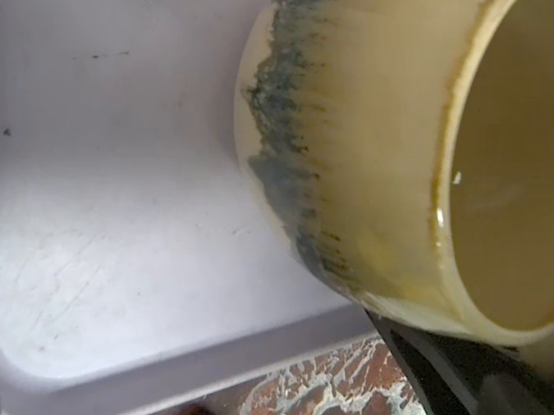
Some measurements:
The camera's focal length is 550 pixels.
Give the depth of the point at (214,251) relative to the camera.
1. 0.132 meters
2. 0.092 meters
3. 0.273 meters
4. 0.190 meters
4

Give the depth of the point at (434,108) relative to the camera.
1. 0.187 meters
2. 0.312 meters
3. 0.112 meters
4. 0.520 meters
3

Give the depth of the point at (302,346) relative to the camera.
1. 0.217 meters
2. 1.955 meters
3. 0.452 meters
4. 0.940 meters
1

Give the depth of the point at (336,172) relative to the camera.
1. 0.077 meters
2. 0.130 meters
2

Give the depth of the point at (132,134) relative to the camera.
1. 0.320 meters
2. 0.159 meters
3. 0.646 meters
2

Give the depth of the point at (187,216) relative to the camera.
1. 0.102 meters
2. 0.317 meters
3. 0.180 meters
3

